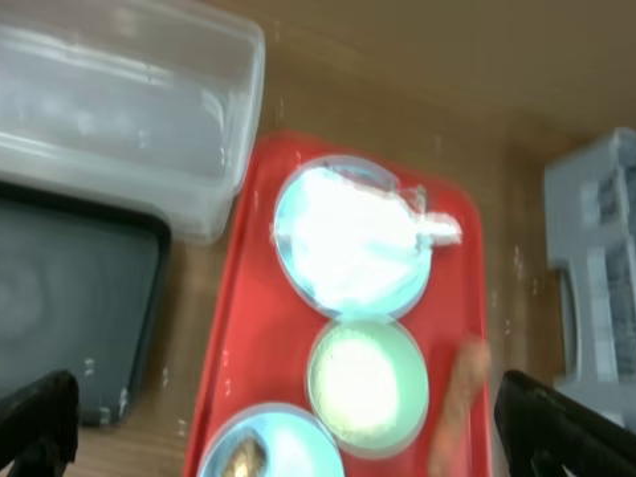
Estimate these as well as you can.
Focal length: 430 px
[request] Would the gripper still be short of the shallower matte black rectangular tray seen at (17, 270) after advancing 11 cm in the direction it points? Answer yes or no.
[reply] yes
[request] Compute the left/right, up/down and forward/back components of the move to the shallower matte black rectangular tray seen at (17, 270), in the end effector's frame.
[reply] left by 23.7 cm, then down by 11.5 cm, then forward by 25.0 cm
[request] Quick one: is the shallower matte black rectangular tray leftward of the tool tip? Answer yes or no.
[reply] yes
